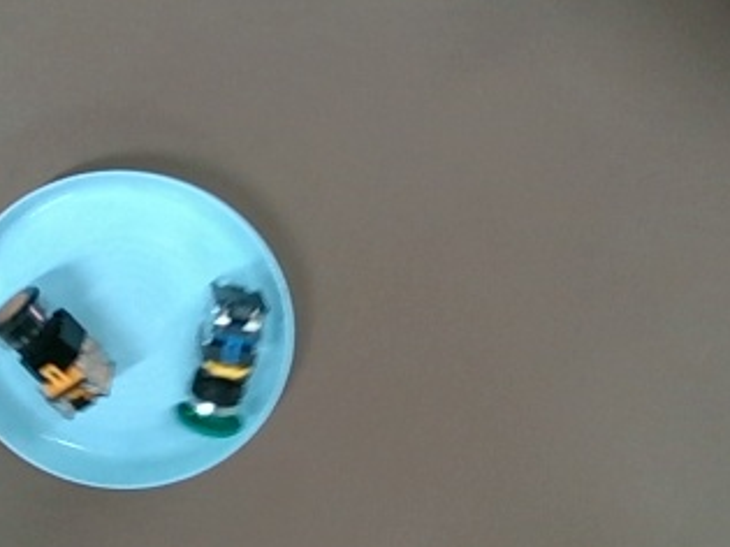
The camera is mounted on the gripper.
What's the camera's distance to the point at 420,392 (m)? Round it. The point at 420,392 sits about 0.53 m away.
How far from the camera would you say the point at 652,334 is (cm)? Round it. Roughly 55 cm.
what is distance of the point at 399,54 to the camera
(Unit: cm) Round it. I'd say 47 cm.
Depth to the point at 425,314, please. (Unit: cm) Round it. 52 cm from the camera.
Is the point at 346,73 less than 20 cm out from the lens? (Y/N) N.
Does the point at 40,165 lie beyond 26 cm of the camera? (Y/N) Y.
